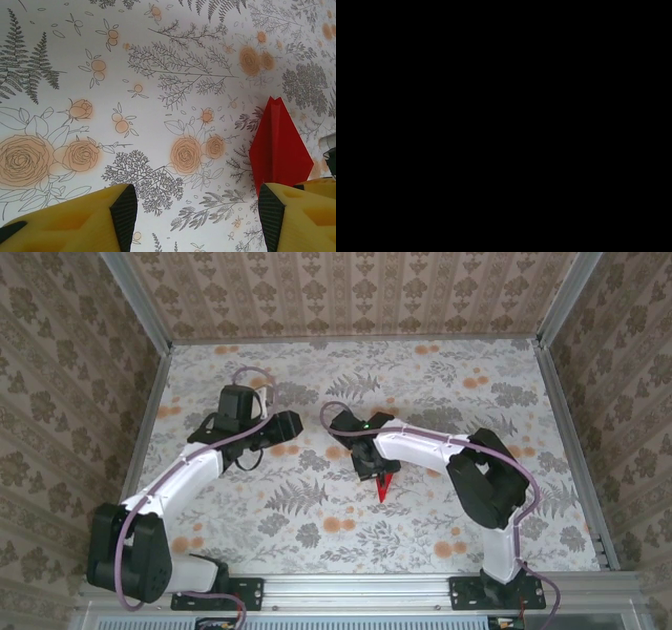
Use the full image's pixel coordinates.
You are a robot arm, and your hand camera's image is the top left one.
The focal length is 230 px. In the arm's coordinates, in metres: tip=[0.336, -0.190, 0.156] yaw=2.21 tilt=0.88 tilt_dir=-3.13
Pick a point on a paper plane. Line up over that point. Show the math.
Paper plane: at (279, 150)
Spot straight below the gripper: (105, 177)
Error right in the picture ~ 0.217 m
Error up in the picture ~ 0.026 m
Picture right, in the arm's axes = (cos(yaw), sin(yaw)) = (cos(2.21), sin(2.21)) = (-0.597, 0.803)
Picture up, in the arm's axes = (-sin(yaw), cos(yaw)) = (-0.803, -0.597)
Move = error right * picture right + error up * picture up = 0.217 * (-0.597, 0.803) + 0.026 * (-0.803, -0.597) = (-0.150, 0.159) m
Target = tip + move = (0.336, -0.190) + (-0.150, 0.159) = (0.186, -0.031) m
Distance to move = sqrt((-0.150)**2 + 0.159**2) = 0.219 m
Lined up before the move (within 0.02 m)? 0.219 >= 0.02, so no
